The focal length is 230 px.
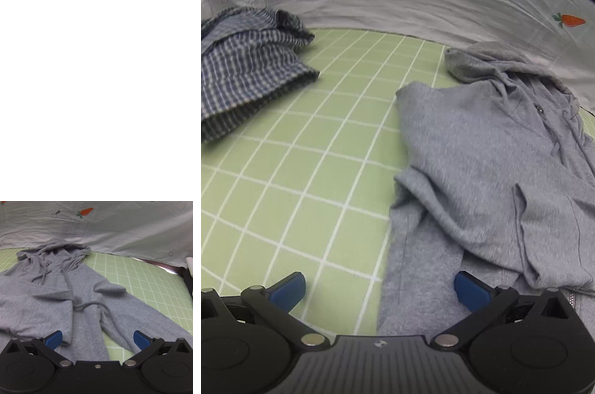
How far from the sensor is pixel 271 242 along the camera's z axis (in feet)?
0.501

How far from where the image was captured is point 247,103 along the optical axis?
0.201 m

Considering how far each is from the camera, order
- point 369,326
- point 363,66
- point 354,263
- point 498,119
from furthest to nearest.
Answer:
point 363,66, point 498,119, point 354,263, point 369,326

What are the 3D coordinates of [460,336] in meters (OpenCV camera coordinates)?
(0.021, 0.043, 0.060)

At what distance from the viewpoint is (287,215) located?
165 millimetres

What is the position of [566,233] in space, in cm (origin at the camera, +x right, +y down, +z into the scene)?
(16.1, 2.9, 16.9)

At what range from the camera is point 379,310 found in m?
0.139

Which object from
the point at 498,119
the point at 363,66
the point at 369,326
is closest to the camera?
the point at 369,326

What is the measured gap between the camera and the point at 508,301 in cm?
8.0

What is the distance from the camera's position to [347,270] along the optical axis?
15.0 cm

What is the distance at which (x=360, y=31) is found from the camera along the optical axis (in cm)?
36.8

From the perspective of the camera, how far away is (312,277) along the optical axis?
0.474 ft

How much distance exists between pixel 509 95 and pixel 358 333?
0.307 m

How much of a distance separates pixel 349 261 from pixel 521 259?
5.09 inches

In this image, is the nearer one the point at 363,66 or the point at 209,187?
the point at 209,187

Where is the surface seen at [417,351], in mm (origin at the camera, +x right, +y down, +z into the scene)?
(6, 43, 52)

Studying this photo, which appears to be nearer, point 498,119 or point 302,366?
point 302,366

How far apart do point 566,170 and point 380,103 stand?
0.224 meters

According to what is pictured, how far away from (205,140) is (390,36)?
361 mm

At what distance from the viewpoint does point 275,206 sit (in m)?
0.168

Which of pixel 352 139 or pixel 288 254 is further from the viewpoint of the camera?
pixel 352 139

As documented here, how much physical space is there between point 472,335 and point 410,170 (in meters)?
0.130

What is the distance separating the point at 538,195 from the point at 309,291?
203 millimetres
